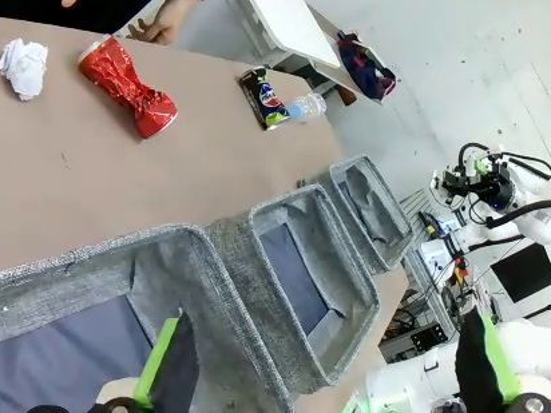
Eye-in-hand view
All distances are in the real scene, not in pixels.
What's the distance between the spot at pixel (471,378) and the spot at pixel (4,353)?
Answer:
Roughly 31.2 centimetres
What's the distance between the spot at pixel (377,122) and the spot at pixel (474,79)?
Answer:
Roughly 82.8 centimetres
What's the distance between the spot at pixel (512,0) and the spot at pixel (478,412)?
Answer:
Roughly 386.3 centimetres
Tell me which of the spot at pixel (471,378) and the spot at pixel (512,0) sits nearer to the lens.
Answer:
The spot at pixel (471,378)
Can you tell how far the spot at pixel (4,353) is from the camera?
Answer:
Roughly 30.0 centimetres
